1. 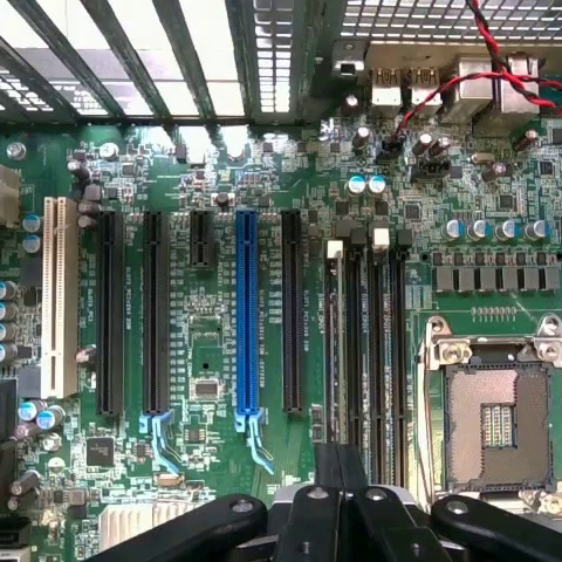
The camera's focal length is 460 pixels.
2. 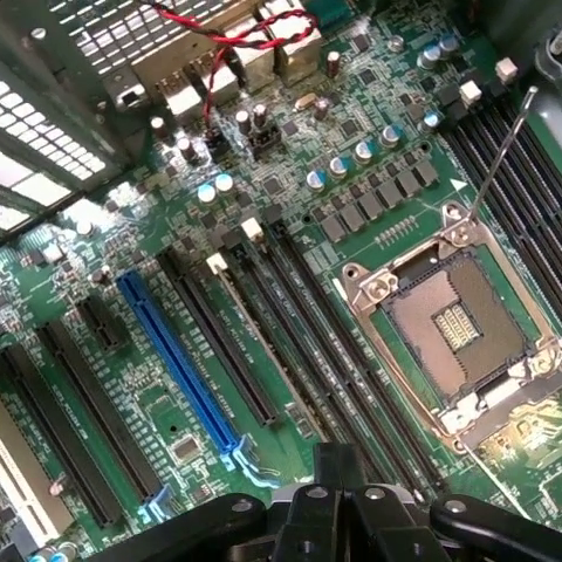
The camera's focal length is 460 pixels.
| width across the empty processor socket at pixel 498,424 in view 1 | 0.049 meters |
